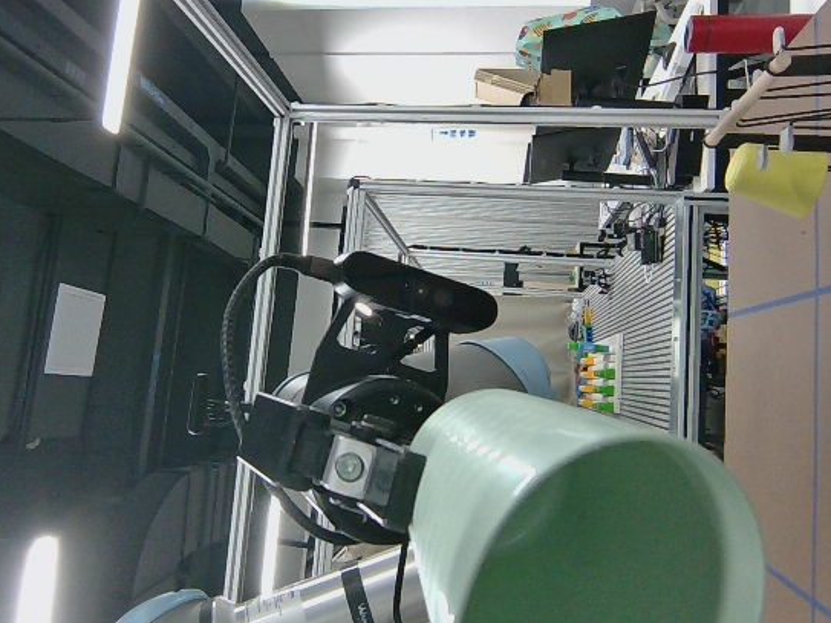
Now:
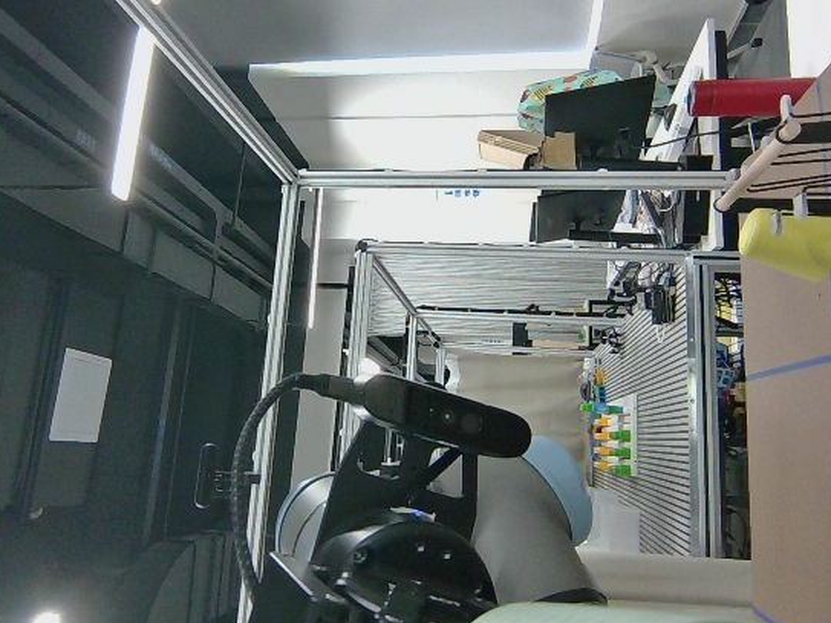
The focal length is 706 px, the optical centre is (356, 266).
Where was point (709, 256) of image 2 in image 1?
[700, 197]
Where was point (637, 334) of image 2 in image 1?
[626, 275]
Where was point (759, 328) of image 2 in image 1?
[743, 264]
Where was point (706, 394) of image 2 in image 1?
[690, 334]
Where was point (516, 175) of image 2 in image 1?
[511, 111]
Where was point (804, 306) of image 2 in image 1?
[787, 244]
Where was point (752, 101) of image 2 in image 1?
[749, 38]
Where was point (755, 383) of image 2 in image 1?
[736, 320]
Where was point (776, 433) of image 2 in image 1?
[754, 368]
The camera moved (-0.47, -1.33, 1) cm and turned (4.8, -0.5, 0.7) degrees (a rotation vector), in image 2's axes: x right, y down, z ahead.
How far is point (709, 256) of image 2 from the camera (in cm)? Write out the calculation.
In image 1: (700, 197)
Lens distortion: small
Without the rotation = (700, 197) rotated by (-4.8, 0.5, -0.7) degrees = (705, 252)
Shift in x = 705 − 709 = -4 px, too small to triangulate
Estimated depth ≈ 190.9 cm
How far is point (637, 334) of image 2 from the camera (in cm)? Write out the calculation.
In image 1: (626, 275)
Lens distortion: small
Without the rotation = (626, 275) rotated by (-4.8, 0.5, -0.7) degrees = (635, 331)
Shift in y = 331 − 334 = -3 px, too small to triangulate
Estimated depth ≈ 261.3 cm
